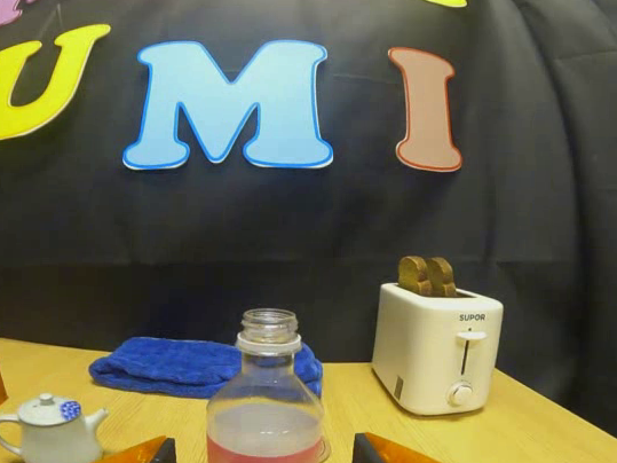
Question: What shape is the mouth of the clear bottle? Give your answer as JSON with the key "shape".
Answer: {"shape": "round"}

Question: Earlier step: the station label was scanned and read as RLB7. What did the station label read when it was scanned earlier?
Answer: The station label read RLB7.

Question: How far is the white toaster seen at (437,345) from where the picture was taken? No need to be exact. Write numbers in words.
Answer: Three hundred seventy-six millimetres.

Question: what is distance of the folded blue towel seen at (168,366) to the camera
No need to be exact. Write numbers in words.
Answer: Four hundred thirty-five millimetres.

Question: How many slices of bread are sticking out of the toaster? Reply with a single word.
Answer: Two

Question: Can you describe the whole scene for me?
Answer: A light wooden table stands in front of a black cloth backdrop decorated with big colourful letters. On the table are an open clear bottle with pink liquid, a small white teapot, a blue towel and a white toaster holding bread. Orange-tipped gripper fingers show at the bottom edge.

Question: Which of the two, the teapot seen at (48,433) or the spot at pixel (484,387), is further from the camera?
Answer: The spot at pixel (484,387).

